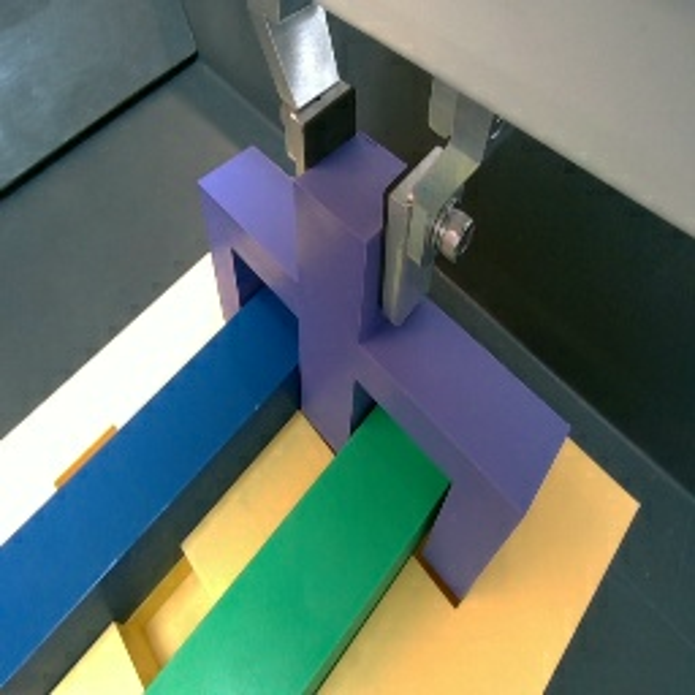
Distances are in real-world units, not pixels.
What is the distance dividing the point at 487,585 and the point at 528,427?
0.062 m

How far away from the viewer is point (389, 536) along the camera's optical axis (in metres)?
0.154

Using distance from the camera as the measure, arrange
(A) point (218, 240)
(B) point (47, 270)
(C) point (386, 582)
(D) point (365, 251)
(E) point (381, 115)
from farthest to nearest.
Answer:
(B) point (47, 270) > (E) point (381, 115) > (A) point (218, 240) > (C) point (386, 582) > (D) point (365, 251)

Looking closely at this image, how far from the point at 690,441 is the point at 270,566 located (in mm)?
222

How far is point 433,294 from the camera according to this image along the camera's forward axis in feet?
0.966

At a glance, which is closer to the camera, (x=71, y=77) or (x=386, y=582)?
(x=386, y=582)

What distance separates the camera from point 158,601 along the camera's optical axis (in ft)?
0.627

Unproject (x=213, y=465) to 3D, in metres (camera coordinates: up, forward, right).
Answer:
(-0.036, 0.172, -0.052)

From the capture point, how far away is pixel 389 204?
120 mm

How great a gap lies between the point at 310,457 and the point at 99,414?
111 mm

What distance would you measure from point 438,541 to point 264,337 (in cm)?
9.8

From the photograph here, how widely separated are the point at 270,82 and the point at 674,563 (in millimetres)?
372

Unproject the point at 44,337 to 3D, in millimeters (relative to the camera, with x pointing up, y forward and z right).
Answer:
(5, 301, -212)

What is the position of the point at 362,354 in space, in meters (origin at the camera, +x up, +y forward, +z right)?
(-0.002, 0.153, 0.008)

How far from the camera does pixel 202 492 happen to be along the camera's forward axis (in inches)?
6.93

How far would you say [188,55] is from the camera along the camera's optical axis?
42.6cm

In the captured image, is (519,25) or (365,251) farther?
(365,251)

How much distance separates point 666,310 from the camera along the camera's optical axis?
0.209m

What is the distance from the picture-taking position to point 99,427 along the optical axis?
21.0 cm

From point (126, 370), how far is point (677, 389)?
0.288 m

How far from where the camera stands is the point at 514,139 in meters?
0.236

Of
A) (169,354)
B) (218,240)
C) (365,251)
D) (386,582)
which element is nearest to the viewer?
(365,251)
